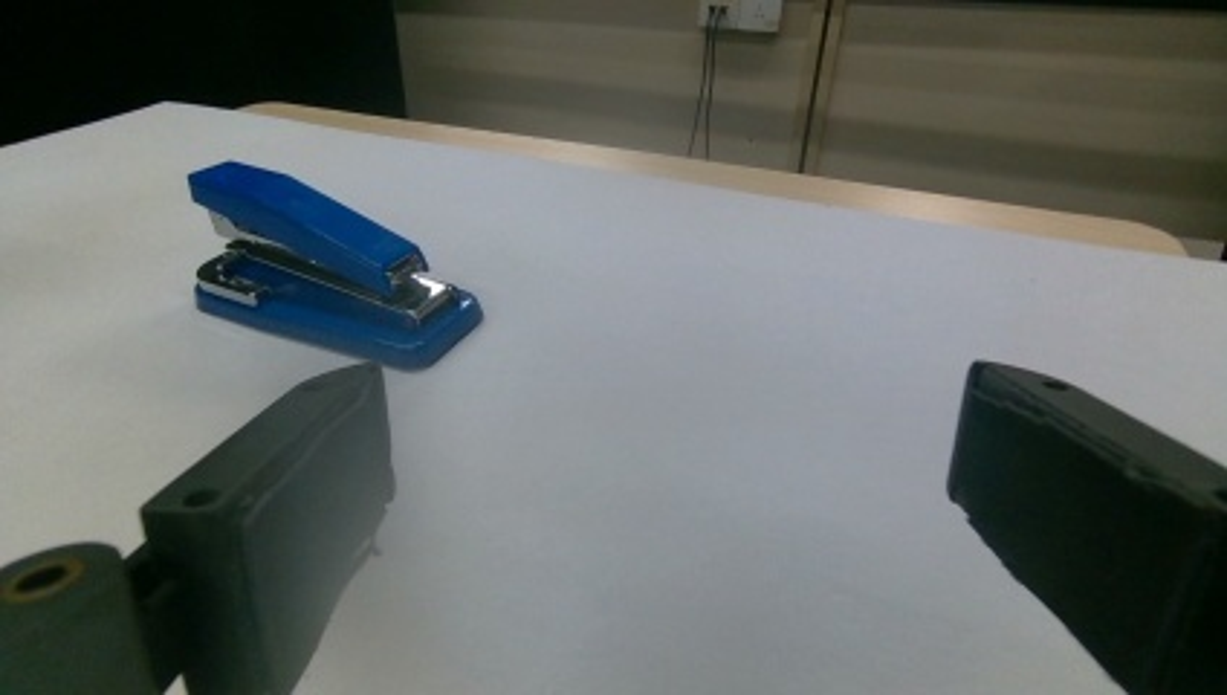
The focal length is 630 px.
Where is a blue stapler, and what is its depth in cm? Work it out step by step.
Location: (316, 279)
Edges: (306, 340), (346, 210)
Span in the image = √((346 - 306)² + (340 - 210)²) = 136 px
True span ≈ 5.7 cm
Distance = focal length · true span / span in the image = 630 · 5.7 / 136 = 26.4 cm
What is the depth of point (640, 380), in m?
0.244
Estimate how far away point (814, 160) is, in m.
1.439
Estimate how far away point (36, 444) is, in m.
0.218
